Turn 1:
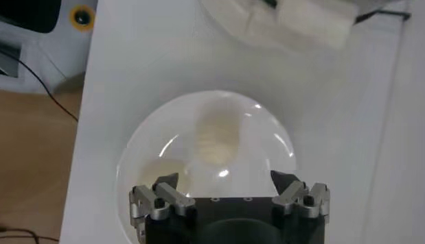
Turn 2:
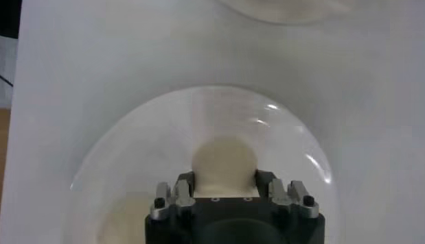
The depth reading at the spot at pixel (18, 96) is 23.7 centimeters.
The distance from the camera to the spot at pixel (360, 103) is 31.3 centimeters.
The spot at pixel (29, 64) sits 23.8 centimeters from the camera.
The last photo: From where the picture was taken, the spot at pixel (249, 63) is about 28.3 centimeters away.
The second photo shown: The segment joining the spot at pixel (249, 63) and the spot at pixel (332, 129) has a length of 14.7 centimeters.
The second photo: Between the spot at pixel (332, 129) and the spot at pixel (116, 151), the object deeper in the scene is the spot at pixel (332, 129).
